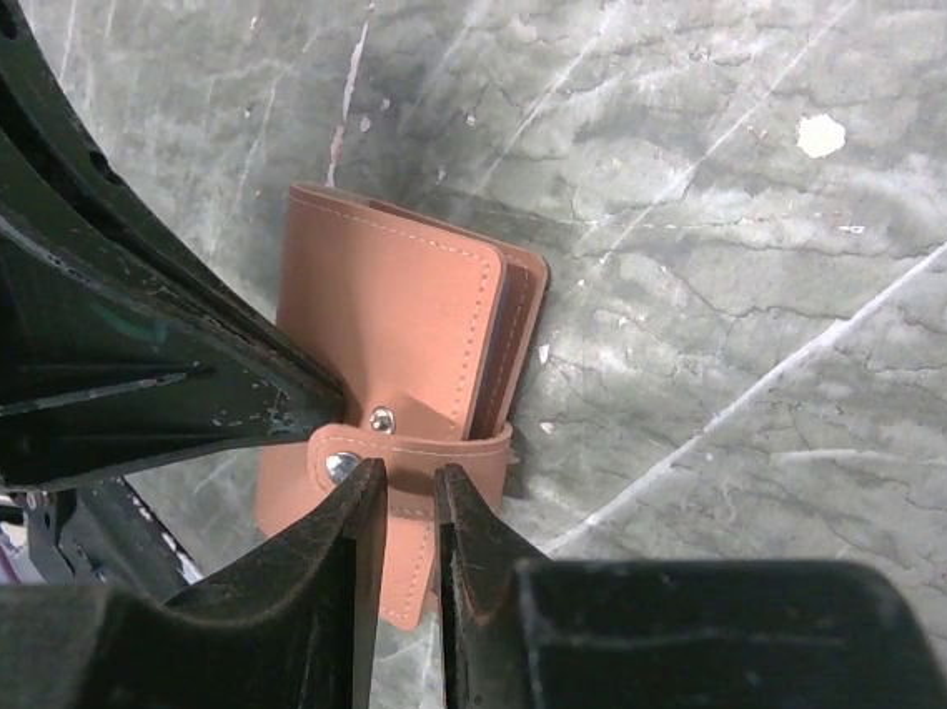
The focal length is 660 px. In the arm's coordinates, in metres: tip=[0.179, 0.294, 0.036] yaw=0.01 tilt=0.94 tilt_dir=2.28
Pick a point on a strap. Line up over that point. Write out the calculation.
Strap: at (423, 450)
Spot straight below the gripper: (423, 468)
Offset right in the picture ≈ -0.001 m
Offset up in the picture ≈ 0.004 m
Picture right, in the arm's axes = (cos(yaw), sin(yaw)) = (cos(0.01), sin(0.01)) = (1.000, 0.010)
Picture up, in the arm's axes = (-sin(yaw), cos(yaw)) = (-0.010, 1.000)
Move = offset right × picture right + offset up × picture up = -0.001 × (1.000, 0.010) + 0.004 × (-0.010, 1.000) = (-0.001, 0.004) m
New position = tip + move = (0.179, 0.294) + (-0.001, 0.004) = (0.178, 0.298) m
Length of the move = √((-0.001)² + 0.004²) = 0.004 m
Lined up to begin with (within 0.02 m)? 0.004 < 0.02, so yes
